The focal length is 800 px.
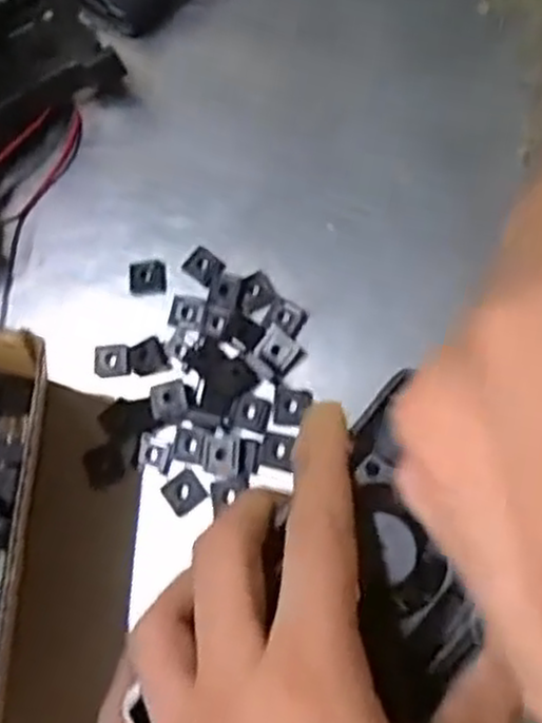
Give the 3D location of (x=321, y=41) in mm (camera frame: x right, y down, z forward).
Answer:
(23, -150, 353)

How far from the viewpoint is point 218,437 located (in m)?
0.29

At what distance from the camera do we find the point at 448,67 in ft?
1.11

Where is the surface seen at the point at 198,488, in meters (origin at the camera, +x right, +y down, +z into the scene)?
(-0.026, 0.044, 0.298)

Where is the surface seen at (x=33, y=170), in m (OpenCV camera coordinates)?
(-0.105, -0.085, 0.339)

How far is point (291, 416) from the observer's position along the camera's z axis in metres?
0.30

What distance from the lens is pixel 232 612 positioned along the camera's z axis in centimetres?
23.1

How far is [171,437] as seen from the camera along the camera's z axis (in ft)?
1.00

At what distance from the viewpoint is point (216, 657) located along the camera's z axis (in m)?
0.23

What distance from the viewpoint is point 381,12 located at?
0.34 m

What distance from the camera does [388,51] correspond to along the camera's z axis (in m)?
0.34

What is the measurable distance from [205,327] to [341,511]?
100mm

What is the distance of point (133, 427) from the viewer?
0.30m
